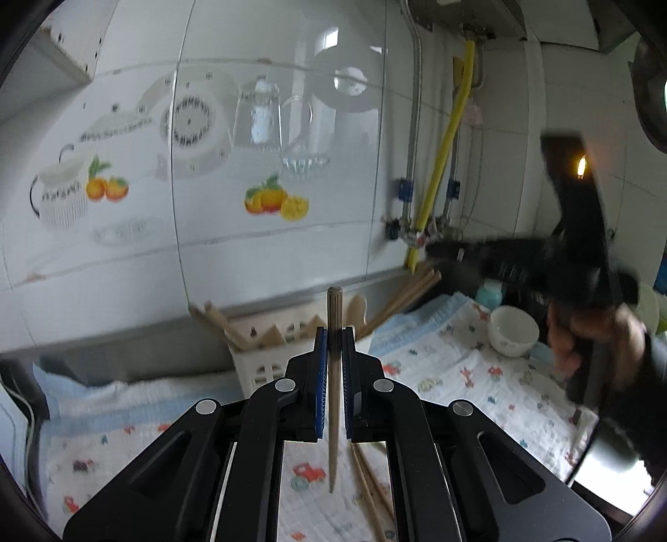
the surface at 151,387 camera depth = 0.284 metres
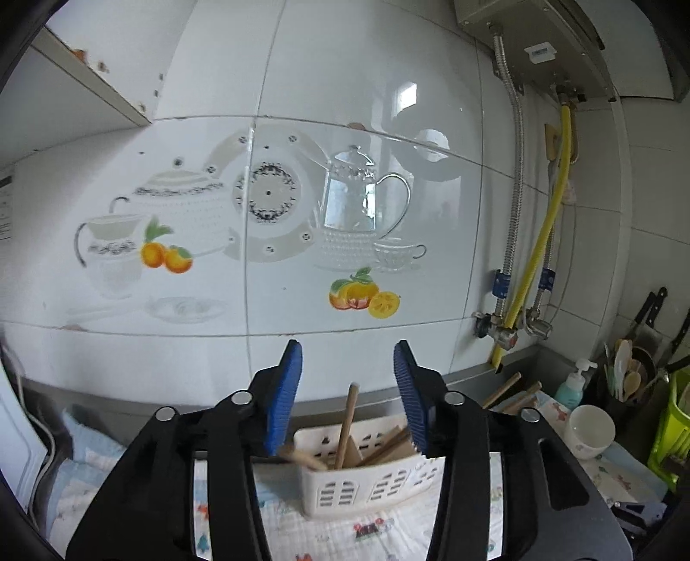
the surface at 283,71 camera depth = 0.231 metres
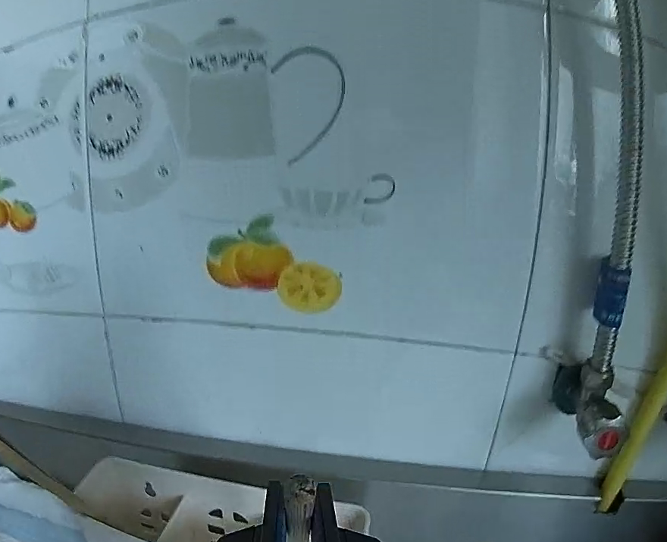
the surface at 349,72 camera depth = 0.292 metres
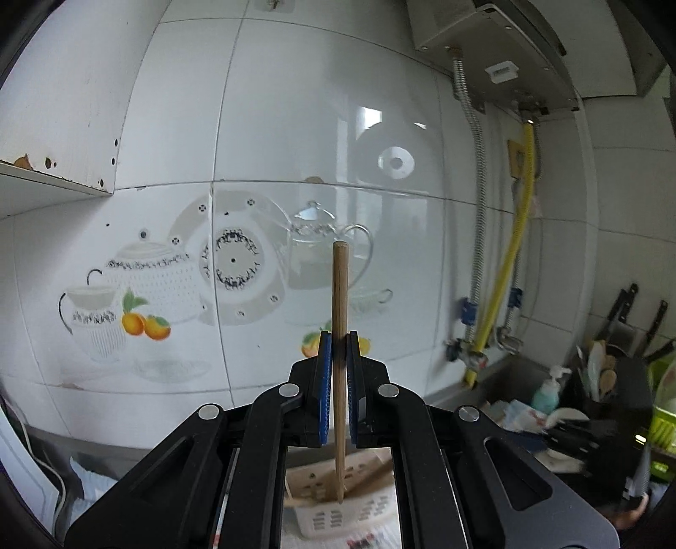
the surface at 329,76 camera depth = 0.273 metres
